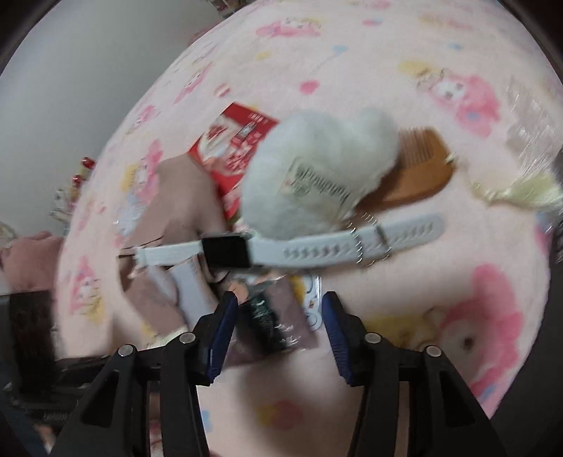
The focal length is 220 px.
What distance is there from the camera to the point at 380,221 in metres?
0.104

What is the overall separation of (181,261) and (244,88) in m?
0.180

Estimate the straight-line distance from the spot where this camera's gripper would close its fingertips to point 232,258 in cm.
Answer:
3.9

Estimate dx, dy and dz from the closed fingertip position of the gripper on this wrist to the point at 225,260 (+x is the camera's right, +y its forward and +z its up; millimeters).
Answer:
(-35, 4, 24)

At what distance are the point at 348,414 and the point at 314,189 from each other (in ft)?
0.387

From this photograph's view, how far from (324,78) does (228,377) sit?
242 mm

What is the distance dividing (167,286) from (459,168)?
215 millimetres

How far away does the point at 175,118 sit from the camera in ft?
0.766

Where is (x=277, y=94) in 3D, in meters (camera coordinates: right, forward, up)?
(-0.001, 0.163, 0.130)

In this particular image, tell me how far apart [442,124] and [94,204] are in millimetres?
499

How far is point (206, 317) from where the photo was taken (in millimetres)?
90

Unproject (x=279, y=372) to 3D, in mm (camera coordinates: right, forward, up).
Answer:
(0, 106, -75)

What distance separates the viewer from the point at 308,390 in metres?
0.096

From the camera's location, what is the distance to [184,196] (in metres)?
0.150

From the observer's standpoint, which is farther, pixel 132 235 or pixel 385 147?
pixel 132 235

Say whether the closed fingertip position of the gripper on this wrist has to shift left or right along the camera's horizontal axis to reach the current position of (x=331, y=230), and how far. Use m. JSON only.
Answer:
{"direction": "right", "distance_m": 0.025}

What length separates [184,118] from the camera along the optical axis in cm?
22.0

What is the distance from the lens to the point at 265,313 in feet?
0.376

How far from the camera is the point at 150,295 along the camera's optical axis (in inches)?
5.99

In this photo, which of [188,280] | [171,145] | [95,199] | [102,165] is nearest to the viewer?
[188,280]

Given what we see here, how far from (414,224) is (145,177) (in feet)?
0.902

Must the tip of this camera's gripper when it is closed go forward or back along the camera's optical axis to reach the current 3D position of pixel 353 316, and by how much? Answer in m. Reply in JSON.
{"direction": "back", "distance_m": 0.039}

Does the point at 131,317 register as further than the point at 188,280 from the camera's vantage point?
Yes

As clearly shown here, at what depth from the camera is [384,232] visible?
98 millimetres

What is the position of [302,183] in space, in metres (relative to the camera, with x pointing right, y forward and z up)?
(0.011, 0.096, 0.026)

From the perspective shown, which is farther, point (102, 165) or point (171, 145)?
point (102, 165)

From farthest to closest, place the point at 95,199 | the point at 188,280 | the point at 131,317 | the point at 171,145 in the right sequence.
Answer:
the point at 95,199, the point at 171,145, the point at 131,317, the point at 188,280
